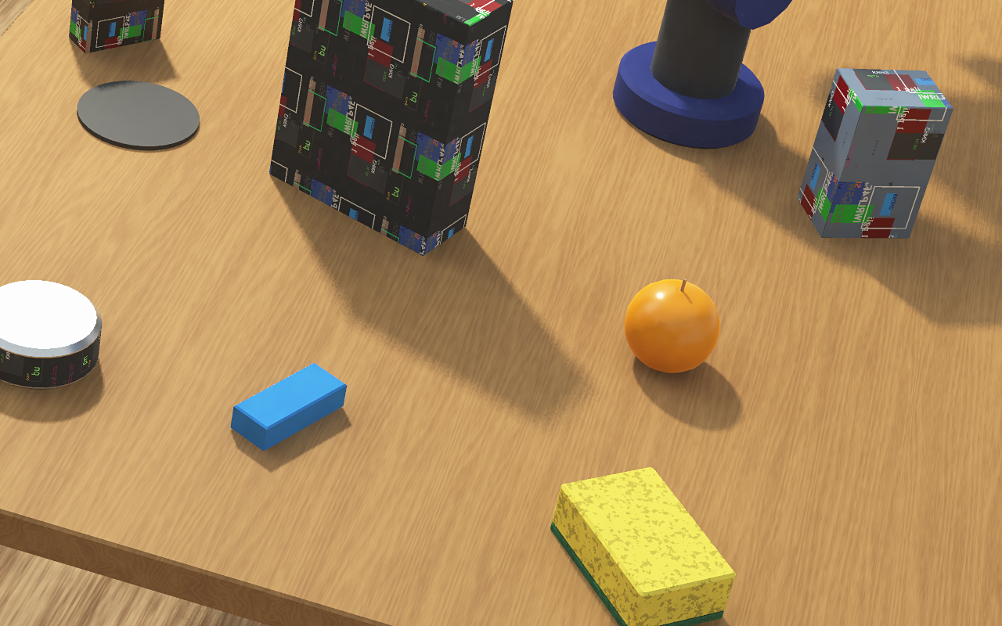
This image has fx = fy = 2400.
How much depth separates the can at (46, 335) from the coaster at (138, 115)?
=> Around 1.0 ft
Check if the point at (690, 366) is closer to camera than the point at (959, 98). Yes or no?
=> Yes
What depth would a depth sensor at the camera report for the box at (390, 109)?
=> Around 5.9 ft
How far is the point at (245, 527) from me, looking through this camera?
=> Around 5.1 ft
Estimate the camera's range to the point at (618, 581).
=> Around 5.0 ft
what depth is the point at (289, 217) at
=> Around 6.0 ft
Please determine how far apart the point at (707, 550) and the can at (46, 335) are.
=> Around 1.5 ft
